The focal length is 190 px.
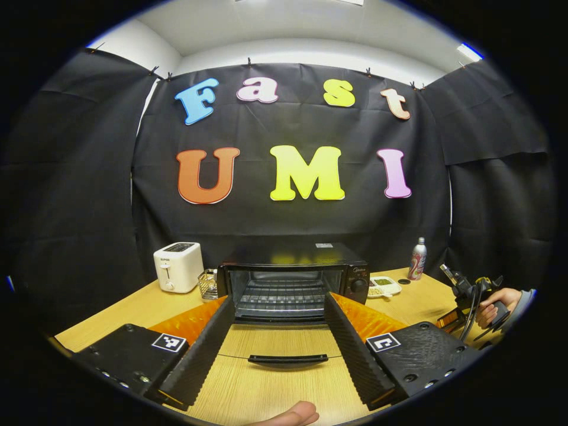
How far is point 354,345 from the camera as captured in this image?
2.63 inches

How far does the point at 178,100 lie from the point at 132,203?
0.69m

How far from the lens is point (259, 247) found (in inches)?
20.45

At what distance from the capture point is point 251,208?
79.2 centimetres

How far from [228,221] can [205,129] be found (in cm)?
52.8

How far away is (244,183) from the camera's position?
2.610 feet

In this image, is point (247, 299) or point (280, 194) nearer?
point (247, 299)

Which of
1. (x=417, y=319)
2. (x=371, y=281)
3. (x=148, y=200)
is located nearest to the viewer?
(x=417, y=319)

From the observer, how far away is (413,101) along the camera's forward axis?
2.564 feet

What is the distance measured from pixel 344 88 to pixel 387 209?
826 mm

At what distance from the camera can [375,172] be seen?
812 mm

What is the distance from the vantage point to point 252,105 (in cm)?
80.1

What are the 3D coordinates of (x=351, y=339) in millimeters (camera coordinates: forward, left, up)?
(73, -36, -75)

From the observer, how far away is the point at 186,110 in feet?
2.52

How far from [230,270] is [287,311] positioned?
0.19 meters

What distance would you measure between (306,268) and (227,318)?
0.25m

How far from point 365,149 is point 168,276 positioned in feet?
3.37

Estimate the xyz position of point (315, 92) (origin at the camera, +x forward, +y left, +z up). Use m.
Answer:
(0.827, -0.171, 0.752)

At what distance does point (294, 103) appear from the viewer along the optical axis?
0.82 m

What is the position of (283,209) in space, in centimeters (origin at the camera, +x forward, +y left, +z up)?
(79.8, 0.4, 1.6)

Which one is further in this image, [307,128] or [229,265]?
[307,128]

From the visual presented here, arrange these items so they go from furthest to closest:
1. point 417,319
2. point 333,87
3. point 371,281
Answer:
point 333,87 > point 371,281 > point 417,319
